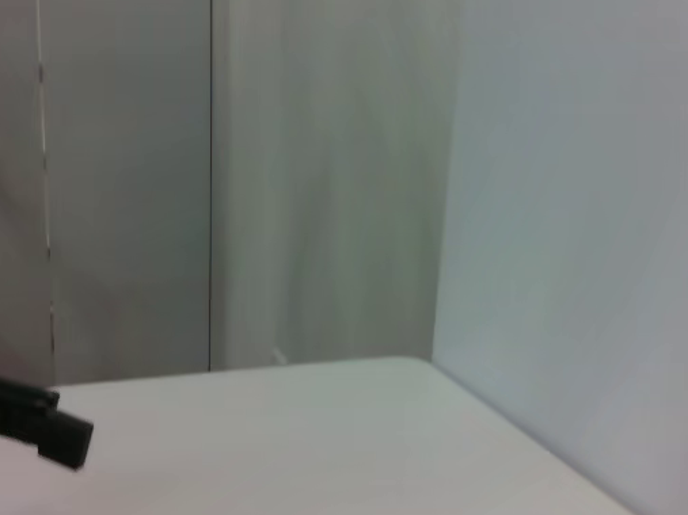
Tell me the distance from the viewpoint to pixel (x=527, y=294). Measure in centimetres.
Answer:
63.7 cm
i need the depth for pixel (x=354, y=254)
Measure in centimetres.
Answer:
111.9 cm
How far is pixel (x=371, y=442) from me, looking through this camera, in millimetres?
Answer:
610 mm
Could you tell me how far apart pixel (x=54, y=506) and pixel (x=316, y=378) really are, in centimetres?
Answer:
26.9 cm
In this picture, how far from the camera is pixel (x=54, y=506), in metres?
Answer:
0.499 m
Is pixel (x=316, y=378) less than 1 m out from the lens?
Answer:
yes
